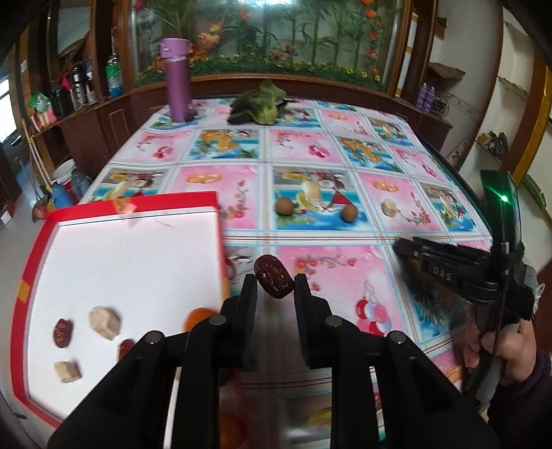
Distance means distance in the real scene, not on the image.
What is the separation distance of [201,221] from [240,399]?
0.186 m

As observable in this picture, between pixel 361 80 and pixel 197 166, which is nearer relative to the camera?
pixel 197 166

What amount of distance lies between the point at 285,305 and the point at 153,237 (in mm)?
157

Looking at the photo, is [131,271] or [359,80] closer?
[131,271]

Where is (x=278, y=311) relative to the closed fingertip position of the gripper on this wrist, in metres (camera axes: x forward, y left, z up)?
(0.046, -0.004, -0.039)

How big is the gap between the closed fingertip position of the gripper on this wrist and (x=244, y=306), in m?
0.043

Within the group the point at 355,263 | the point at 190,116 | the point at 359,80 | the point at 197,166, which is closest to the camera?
the point at 355,263

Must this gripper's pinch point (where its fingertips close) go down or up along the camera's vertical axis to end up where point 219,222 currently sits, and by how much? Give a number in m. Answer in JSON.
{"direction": "up", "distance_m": 0.040}

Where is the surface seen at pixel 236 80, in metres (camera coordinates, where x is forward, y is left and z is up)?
(1.004, 0.219, 0.855)

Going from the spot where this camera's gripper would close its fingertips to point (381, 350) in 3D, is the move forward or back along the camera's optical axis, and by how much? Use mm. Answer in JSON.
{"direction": "back", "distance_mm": 66}

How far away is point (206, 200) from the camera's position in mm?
235

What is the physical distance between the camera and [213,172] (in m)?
0.303

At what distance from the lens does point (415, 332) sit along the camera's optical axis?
0.161m

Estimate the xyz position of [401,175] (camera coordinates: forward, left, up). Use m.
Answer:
(0.352, -0.250, 0.102)

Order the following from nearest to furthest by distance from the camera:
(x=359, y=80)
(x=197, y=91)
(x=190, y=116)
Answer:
(x=190, y=116)
(x=197, y=91)
(x=359, y=80)

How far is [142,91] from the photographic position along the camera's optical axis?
930 mm

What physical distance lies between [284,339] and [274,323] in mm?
17

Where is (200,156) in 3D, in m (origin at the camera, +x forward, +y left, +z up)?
(0.331, 0.124, 0.120)

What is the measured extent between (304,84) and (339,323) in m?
1.340

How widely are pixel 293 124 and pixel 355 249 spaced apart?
13.62 inches

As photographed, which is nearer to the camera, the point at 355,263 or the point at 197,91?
the point at 355,263

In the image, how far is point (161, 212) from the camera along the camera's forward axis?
0.229 m

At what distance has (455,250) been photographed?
18.2cm

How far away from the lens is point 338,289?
194 millimetres

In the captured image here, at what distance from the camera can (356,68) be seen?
1.052 metres

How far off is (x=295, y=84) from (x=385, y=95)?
658 mm

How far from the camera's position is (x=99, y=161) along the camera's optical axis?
107.3 cm
